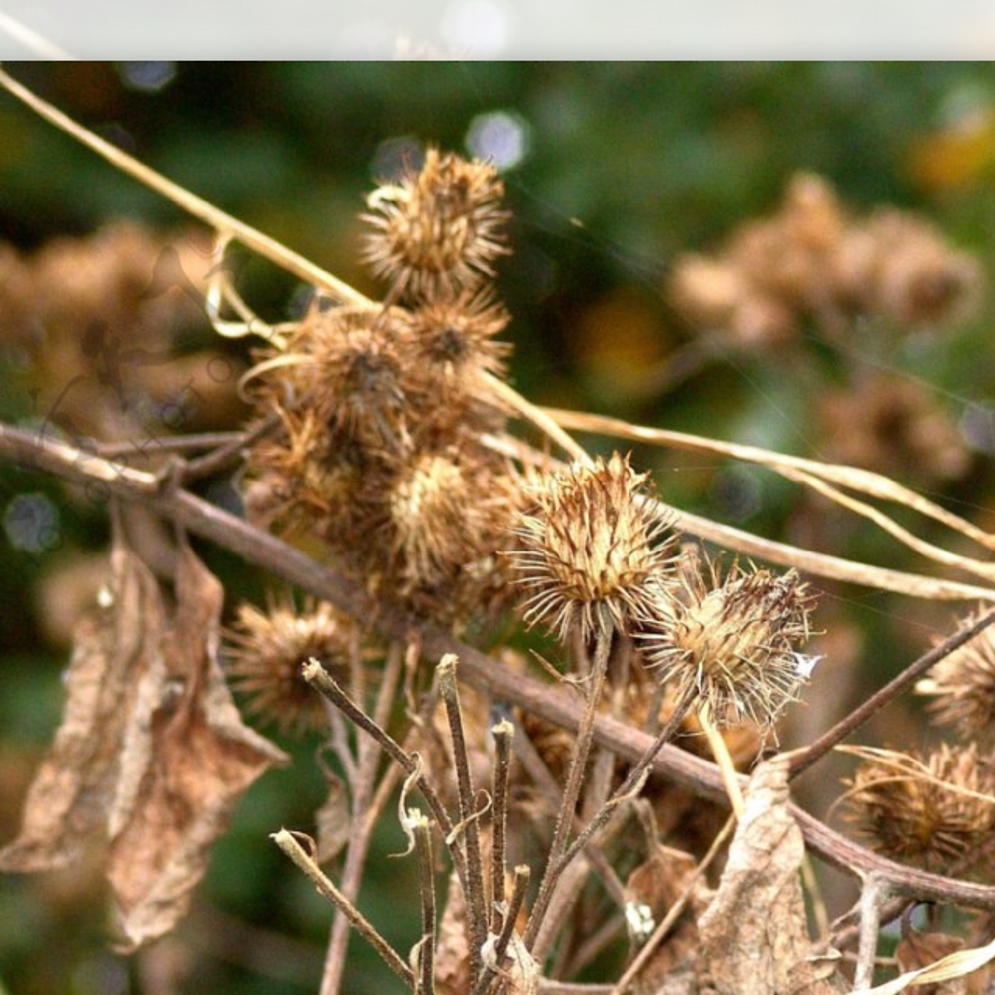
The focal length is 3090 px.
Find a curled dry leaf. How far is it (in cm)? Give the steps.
Pixel: (140, 746)
Edges: (116, 941), (181, 542)
Span in the image = sqrt((181 - 116)**2 + (941 - 542)**2) = 404 px
Real span ~ 5.5 cm
Depth = focal length * real span / span in the image = 3090 * 5.5 / 404 = 42.1 cm
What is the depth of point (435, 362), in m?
0.382
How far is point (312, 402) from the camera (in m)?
0.384
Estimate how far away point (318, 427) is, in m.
0.382
